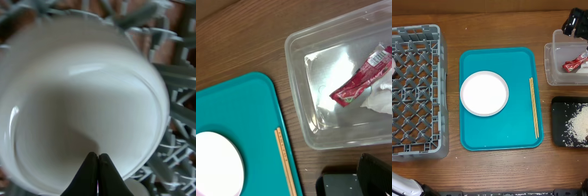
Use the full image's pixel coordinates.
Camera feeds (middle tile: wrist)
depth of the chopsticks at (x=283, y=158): 38.2 centimetres
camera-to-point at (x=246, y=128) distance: 40.8 centimetres
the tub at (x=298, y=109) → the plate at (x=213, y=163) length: 29.9 centimetres
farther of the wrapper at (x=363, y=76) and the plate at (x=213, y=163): the plate
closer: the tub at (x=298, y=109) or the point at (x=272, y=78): the tub at (x=298, y=109)
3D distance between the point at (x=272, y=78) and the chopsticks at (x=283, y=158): 17.7 centimetres
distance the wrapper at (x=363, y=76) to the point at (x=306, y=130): 14.1 centimetres
